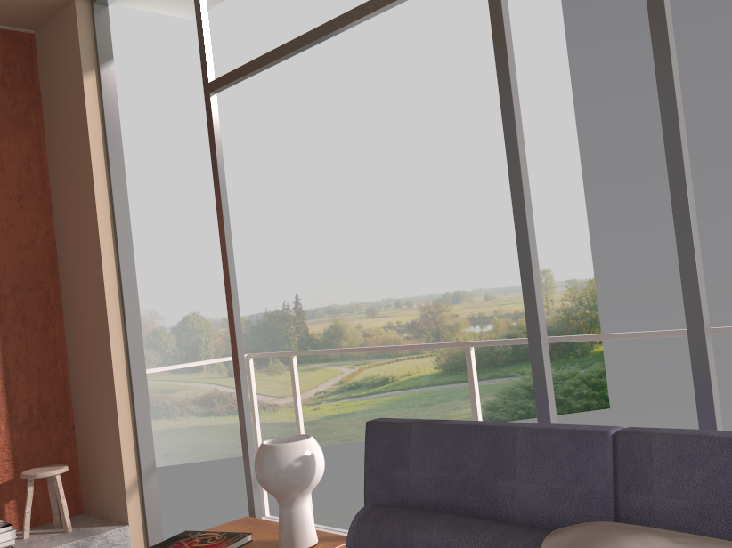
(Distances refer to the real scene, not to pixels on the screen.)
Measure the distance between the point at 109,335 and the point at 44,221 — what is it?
3.01 feet

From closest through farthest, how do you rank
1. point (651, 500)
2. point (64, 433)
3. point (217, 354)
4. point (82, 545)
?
point (651, 500), point (82, 545), point (64, 433), point (217, 354)

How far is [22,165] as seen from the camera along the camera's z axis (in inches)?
184

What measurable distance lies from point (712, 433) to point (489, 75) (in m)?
21.2

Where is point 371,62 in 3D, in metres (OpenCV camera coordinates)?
(0.16, -5.79, 21.66)

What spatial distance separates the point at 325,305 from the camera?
69.9 feet

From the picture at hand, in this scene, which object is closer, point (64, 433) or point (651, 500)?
point (651, 500)

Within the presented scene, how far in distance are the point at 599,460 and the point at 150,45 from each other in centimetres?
2153

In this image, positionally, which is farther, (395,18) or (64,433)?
(395,18)

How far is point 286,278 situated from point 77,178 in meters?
16.8

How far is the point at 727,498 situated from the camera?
158cm

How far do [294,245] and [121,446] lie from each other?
56.2 feet

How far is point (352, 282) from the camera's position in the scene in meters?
21.4

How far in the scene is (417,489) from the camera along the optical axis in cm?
220

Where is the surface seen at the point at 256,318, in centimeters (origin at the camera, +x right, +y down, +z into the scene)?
(-293, 120, 2117)

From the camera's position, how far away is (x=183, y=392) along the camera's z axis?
21.0 m

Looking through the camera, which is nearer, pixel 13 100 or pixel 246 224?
pixel 13 100

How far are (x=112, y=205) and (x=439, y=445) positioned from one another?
287 centimetres

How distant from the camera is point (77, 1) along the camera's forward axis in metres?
4.40

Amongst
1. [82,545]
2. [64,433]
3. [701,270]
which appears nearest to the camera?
[701,270]

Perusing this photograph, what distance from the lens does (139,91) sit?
837 inches

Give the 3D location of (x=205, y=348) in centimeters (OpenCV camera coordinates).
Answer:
(-425, 197, 2106)

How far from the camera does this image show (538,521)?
6.24 ft
